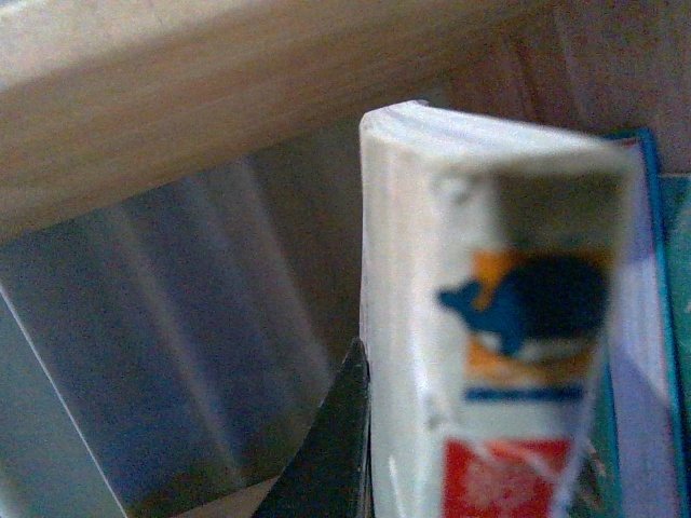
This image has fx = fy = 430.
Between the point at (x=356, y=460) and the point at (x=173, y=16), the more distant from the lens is the point at (x=173, y=16).
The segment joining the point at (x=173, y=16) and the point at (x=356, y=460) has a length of 3.6 inches.
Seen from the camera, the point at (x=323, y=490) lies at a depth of 2.4 inches.
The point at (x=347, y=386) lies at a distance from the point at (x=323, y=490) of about 0.8 inches.
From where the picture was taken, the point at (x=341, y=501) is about 2.3 inches away.
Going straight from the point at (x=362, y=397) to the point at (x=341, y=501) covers 0.8 inches.
